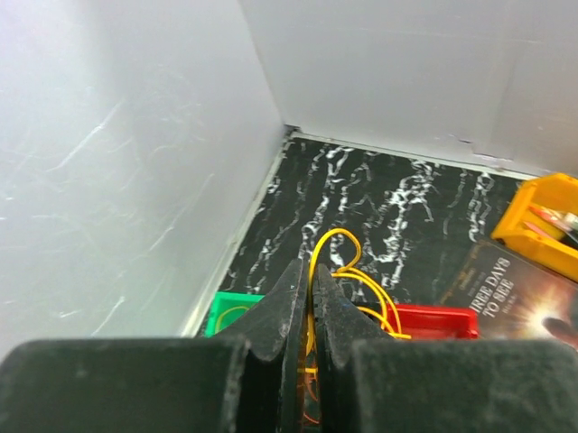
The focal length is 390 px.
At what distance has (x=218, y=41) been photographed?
0.581m

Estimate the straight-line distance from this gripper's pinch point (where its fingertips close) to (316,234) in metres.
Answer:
0.531

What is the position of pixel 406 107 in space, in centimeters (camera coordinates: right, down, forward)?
(20.2, -18.5, 65.2)

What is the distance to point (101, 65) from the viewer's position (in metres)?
0.427

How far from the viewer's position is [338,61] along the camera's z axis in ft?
2.078

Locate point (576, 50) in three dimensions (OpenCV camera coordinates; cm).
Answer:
(36.1, -20.9, 46.1)

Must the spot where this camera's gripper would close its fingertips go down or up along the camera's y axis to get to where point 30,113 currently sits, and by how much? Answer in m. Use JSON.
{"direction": "up", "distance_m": 0.115}

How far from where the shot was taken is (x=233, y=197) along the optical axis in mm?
728

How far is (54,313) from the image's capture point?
1.492 ft

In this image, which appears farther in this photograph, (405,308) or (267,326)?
(405,308)

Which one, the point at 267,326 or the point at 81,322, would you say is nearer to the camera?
the point at 267,326

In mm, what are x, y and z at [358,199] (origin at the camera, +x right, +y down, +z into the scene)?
(125, -30, 693)

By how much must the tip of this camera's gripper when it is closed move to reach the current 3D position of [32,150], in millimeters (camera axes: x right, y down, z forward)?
(-251, -82, 238)

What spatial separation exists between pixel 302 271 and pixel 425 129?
0.623 m

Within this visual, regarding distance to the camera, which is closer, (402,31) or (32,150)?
(32,150)

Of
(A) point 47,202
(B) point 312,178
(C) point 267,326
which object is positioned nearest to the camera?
(C) point 267,326

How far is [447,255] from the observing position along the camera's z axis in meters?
0.603

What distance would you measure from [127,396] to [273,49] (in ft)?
2.289

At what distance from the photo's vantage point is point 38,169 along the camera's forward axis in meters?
0.397

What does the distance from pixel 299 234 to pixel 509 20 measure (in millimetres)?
437

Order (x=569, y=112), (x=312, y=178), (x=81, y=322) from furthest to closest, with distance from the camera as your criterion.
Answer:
(x=312, y=178)
(x=569, y=112)
(x=81, y=322)

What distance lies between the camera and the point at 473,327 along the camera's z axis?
473mm

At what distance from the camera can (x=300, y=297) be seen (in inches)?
4.05

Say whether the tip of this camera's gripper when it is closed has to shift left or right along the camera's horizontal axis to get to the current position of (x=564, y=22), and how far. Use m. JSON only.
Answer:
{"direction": "right", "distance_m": 0.322}

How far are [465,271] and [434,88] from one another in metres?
0.290

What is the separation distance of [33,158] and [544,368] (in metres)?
0.452

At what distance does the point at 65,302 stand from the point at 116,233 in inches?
3.83
